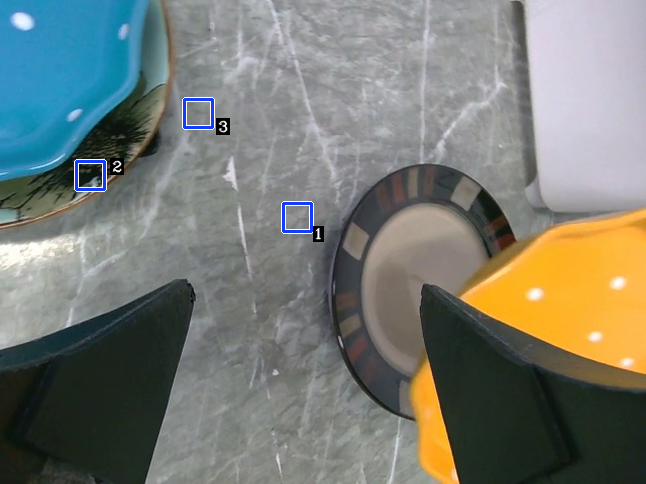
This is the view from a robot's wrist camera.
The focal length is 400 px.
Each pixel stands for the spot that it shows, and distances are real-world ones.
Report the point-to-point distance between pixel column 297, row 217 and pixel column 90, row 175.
0.165 m.
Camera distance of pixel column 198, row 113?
0.295 m.
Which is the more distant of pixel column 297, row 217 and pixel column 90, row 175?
Pixel column 297, row 217.
